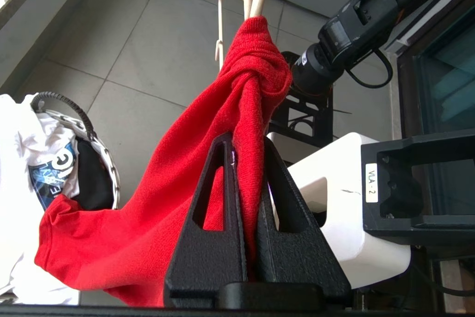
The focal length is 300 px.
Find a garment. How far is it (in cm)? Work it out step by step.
Location: (19, 137)
Edges: (15, 103), (16, 295)
Size in the image = √((16 - 15)² + (295 - 103)²) = 192 px
Physical size ≈ 36.8 cm
Distance = focal length × physical size / size in the image = 300 × 36.8 / 192 = 57.5 cm
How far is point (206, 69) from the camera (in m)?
1.25
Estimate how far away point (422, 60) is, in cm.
145.2
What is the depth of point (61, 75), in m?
1.06
